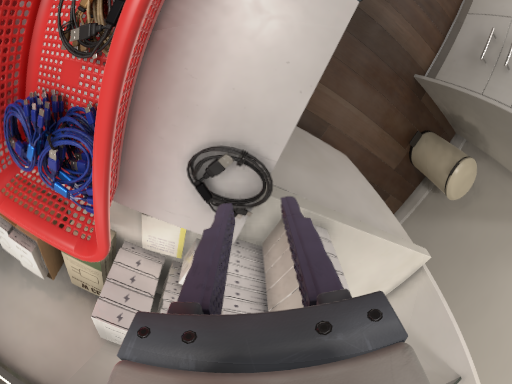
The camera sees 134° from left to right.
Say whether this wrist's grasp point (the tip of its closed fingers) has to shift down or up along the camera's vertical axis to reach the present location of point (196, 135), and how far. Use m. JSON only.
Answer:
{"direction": "up", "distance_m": 0.075}

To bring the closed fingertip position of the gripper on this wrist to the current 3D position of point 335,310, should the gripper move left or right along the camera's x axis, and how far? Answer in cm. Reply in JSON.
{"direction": "right", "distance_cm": 2.1}

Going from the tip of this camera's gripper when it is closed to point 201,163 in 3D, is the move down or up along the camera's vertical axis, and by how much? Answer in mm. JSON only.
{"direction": "up", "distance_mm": 46}

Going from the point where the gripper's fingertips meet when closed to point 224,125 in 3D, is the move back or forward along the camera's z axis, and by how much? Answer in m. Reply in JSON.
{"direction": "forward", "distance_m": 0.056}

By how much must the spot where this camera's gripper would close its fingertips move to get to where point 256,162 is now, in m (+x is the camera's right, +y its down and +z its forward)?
(-0.001, -0.046, 0.073)

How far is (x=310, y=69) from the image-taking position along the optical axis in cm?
19.2

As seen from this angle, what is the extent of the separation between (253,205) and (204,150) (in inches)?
3.52

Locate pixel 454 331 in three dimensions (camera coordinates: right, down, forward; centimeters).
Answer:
(46.8, 32.9, 28.6)

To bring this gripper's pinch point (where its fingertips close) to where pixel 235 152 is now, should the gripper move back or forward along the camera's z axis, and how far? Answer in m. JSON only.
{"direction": "forward", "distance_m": 0.064}

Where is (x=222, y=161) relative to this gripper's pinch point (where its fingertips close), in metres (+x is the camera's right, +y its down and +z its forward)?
(-0.038, -0.047, 0.070)

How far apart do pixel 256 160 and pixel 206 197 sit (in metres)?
0.075

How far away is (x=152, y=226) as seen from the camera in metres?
0.321

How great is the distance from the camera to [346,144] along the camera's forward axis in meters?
1.029

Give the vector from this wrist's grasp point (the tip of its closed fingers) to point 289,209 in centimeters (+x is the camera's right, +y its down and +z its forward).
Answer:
(2.1, -0.2, -2.6)

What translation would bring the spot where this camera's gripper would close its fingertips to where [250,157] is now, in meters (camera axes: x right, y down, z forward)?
(-0.007, -0.051, 0.069)

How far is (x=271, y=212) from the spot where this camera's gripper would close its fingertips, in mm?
154

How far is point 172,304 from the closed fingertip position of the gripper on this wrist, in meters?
0.106

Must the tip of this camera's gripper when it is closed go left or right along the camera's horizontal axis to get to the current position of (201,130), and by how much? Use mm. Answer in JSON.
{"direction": "left", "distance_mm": 60}

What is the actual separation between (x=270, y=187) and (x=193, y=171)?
0.092 meters

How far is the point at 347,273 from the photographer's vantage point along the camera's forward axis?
0.430 m
